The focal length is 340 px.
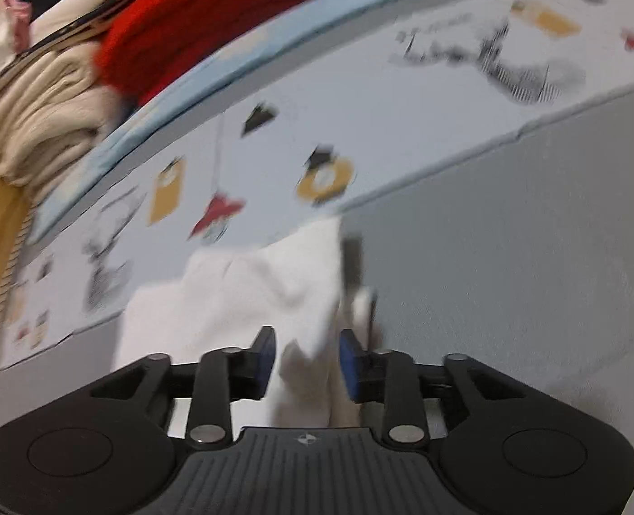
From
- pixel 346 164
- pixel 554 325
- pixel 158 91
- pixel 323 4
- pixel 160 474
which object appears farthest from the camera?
pixel 158 91

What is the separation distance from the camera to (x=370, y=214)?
28.6 cm

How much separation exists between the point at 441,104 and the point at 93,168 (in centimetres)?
78.1

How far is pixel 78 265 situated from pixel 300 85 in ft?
1.644

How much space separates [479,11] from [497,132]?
0.947ft

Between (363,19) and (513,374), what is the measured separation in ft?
1.894

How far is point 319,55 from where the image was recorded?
1.555ft

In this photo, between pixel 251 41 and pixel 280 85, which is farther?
pixel 251 41

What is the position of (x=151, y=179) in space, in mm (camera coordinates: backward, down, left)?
(-516, -133, 281)

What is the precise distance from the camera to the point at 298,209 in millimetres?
328

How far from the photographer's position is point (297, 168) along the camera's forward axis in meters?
0.359

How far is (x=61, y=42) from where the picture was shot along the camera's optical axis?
0.573m

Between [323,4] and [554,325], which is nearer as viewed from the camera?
[554,325]

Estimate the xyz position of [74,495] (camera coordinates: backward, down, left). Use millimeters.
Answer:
(-32, 38, 38)

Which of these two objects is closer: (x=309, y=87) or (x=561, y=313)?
(x=561, y=313)

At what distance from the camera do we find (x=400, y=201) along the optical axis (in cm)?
27.8

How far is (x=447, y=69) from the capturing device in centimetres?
33.2

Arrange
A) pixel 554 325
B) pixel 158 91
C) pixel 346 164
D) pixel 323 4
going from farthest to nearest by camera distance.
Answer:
pixel 158 91 > pixel 323 4 > pixel 346 164 > pixel 554 325

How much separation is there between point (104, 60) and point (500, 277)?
2.955ft

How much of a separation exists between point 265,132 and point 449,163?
251 millimetres

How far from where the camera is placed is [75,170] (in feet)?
2.485

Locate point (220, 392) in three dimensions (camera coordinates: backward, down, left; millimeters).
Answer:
(-73, 32, 23)

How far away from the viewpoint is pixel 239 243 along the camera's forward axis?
0.344 m
